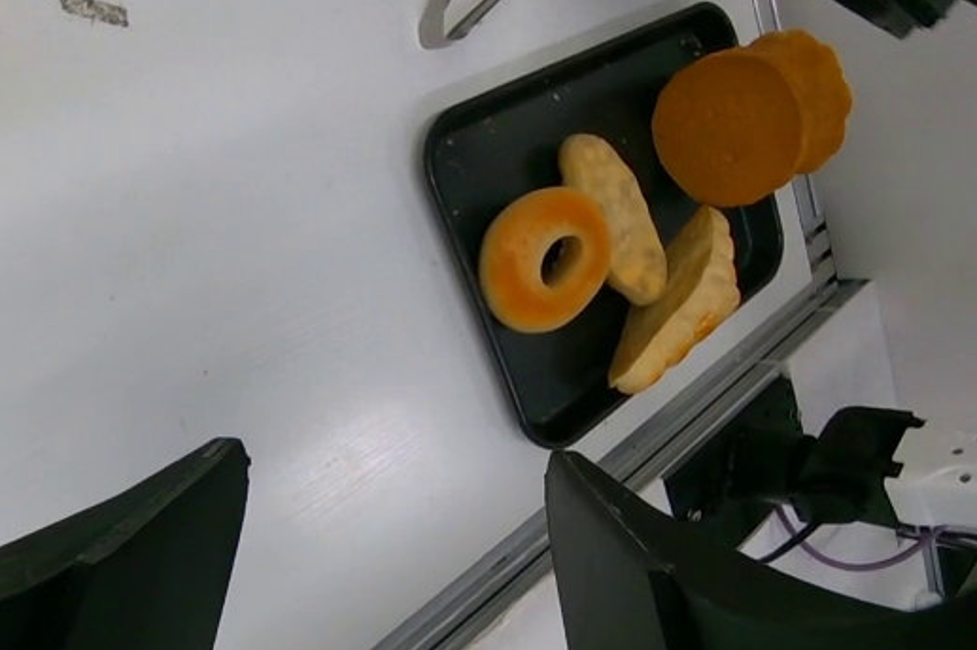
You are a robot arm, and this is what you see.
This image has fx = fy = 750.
Q1. Which direction and how far sideways to align the fingertips with the bread at x=700, y=299?
A) right 19.8 centimetres
B) left 19.8 centimetres
A1. A) right 19.8 centimetres

Q2. With 60 centimetres more along my pointing direction, would I still be short of the doughnut at x=531, y=295?
A) Yes
B) No
A2. B) No

Q3. left/right distance from the fingertips to the tray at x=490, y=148
A) right 4.9 centimetres
B) left 4.9 centimetres
A3. A) right 4.9 centimetres

Q4. Determine the axial distance between the fingertips and the tray.
A) 62.7 centimetres
B) 34.9 centimetres
A4. B) 34.9 centimetres

Q5. How much lateral travel brings the tool tip in line with the doughnut at x=531, y=295?
A) right 7.4 centimetres
B) left 7.4 centimetres
A5. A) right 7.4 centimetres

Q6. Along the approach direction, how far must the gripper still advance to reach the bread at x=700, y=299?
A) 18.4 centimetres
B) 29.1 centimetres
A6. B) 29.1 centimetres

